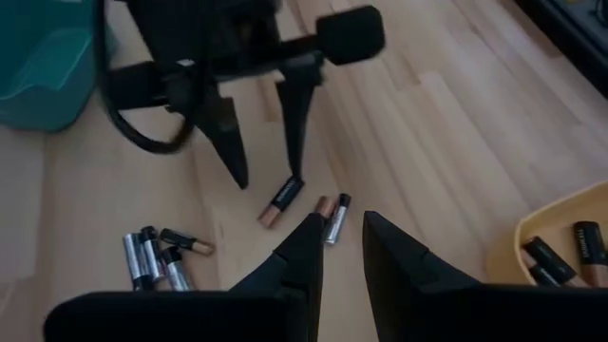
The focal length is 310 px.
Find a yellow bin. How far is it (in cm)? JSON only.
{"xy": [583, 207], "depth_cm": 23.8}
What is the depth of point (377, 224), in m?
0.092
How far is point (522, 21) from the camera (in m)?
0.341
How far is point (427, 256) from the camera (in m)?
0.071
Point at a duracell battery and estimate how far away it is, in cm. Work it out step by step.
Pixel: (288, 193)
Endpoints: (263, 224), (299, 178)
Size in the image = sqrt((299 - 263)**2 + (224 - 178)**2) = 58 px
True size ~ 4.6 cm
Depth = focal length * true size / size in the image = 310 * 4.6 / 58 = 24.6 cm
